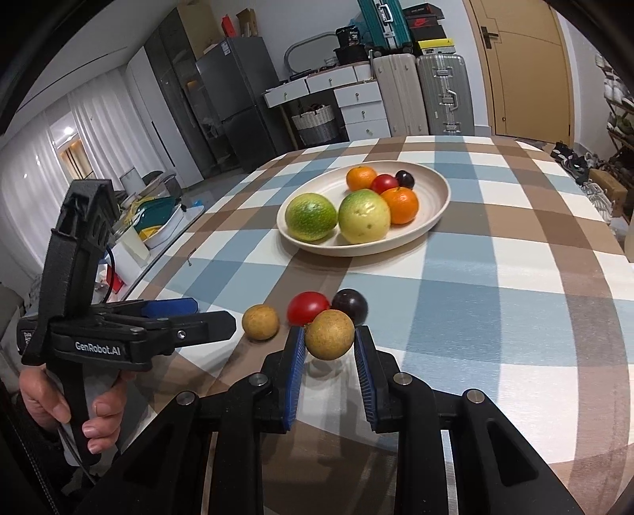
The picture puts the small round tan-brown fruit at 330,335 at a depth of 4.5 inches.
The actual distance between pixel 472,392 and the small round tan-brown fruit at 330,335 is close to 2.8 inches.
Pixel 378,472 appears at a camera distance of 3.8 inches.
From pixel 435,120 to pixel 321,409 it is 72.5 inches.
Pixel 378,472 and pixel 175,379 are 7.3 inches apart.
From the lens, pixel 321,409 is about 5.3 inches away.
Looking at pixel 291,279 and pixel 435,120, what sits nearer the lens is pixel 291,279.
